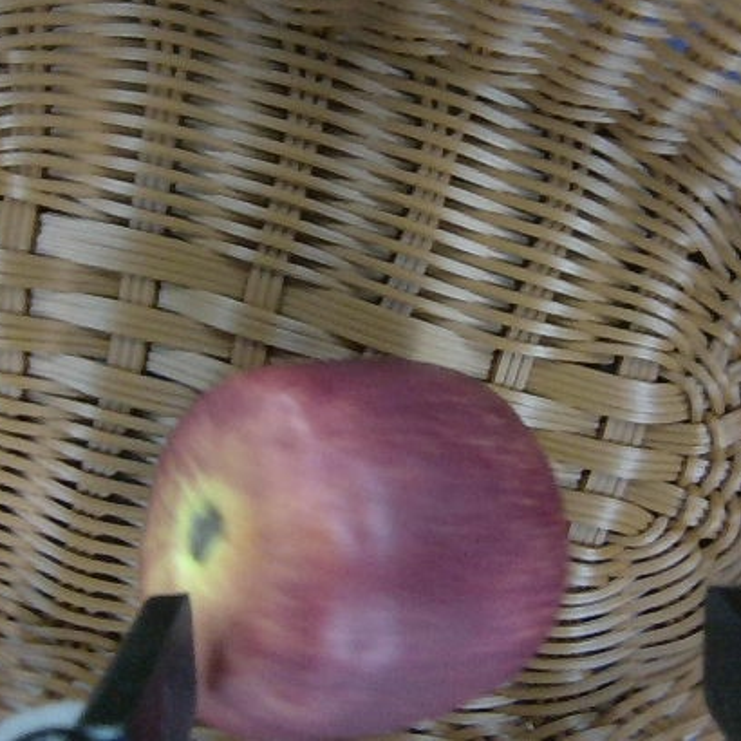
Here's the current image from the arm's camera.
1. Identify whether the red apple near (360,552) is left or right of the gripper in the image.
Left!
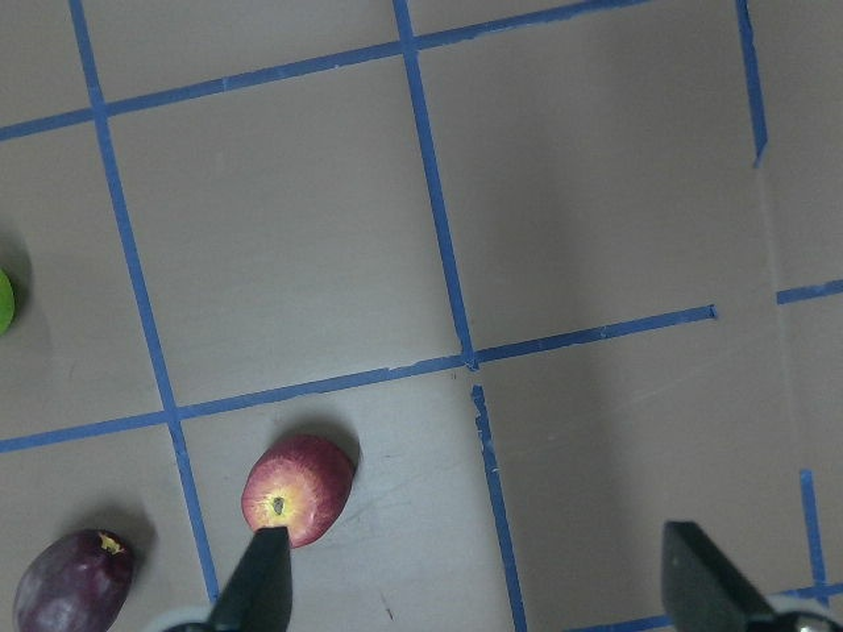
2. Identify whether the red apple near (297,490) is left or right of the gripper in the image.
Left!
